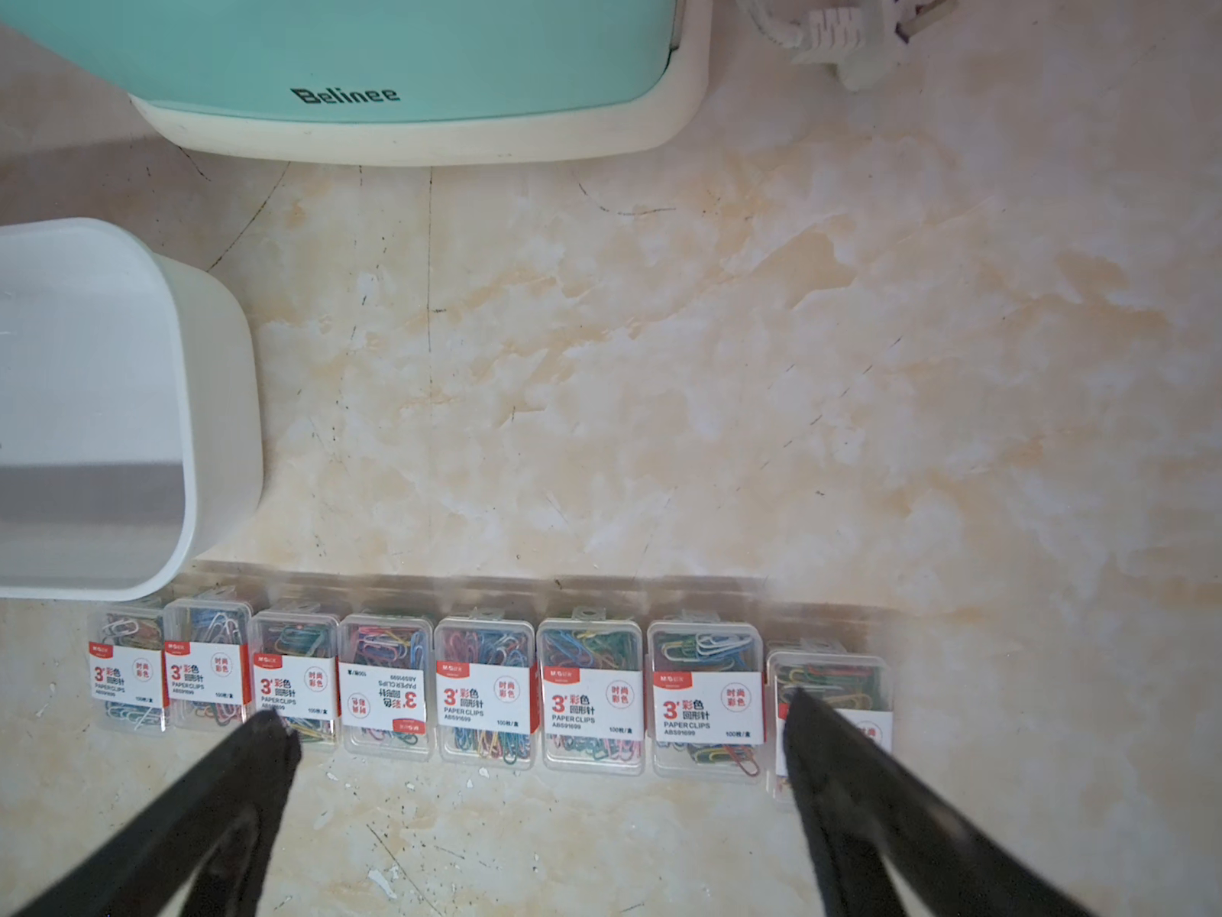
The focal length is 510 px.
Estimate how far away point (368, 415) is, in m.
0.283
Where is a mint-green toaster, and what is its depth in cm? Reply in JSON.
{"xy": [376, 49], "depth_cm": 17.9}
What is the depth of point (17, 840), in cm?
35.8
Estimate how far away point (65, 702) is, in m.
0.340
